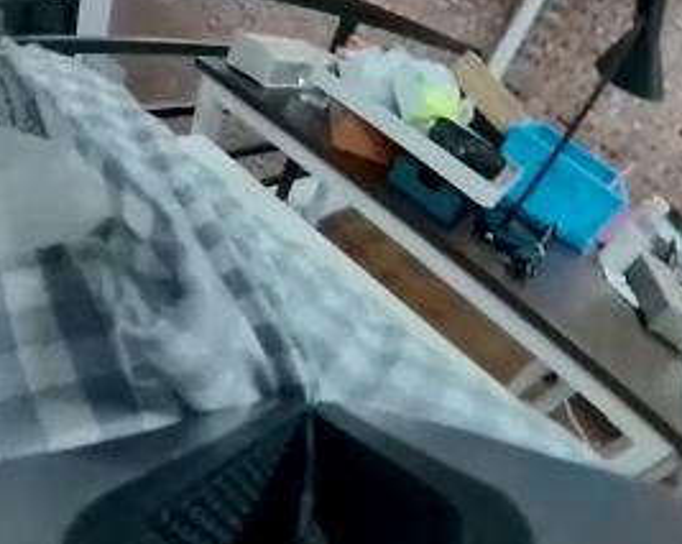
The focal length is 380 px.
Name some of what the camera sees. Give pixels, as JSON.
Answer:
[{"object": "checked cloth", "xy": [1, 351]}]

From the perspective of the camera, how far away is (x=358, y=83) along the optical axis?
59.8cm

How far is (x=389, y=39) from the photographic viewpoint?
2665 millimetres

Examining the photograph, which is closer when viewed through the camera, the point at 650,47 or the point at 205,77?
the point at 650,47

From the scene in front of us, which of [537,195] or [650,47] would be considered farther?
[537,195]

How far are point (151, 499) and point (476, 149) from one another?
2.012 ft

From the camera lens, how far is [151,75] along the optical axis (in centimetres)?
451.1

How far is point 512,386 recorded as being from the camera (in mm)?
1444

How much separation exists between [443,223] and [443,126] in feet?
0.524

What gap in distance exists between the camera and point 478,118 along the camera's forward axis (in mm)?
912

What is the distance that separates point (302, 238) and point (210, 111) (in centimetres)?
58.6

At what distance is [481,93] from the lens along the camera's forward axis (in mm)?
877

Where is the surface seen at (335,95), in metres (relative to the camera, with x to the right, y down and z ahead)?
(-0.006, -0.292, 0.598)

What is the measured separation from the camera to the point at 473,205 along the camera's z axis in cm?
63.9

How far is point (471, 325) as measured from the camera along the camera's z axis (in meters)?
1.776

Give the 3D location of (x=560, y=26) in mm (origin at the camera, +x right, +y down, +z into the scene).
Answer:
(1436, -1505, 1992)

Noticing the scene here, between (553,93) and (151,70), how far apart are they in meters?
4.891

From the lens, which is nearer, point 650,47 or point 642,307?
point 650,47
